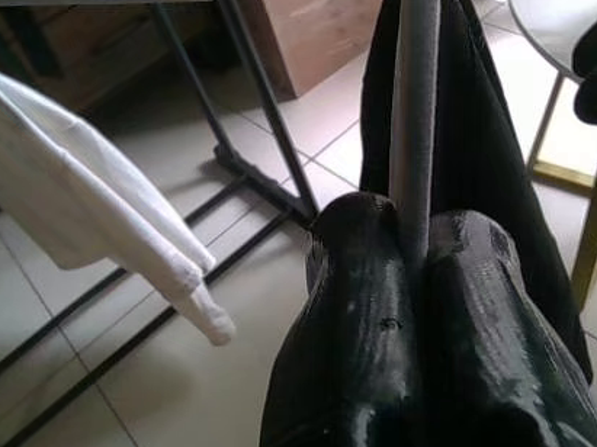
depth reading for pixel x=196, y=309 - 827 millimeters
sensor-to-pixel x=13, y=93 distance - 581 millimeters
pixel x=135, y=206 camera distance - 685 millimeters
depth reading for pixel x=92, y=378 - 983 millimeters
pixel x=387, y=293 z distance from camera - 70 millimeters
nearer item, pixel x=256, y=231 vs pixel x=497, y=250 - Pixel x=497, y=250
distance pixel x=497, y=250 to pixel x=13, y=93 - 600 millimeters
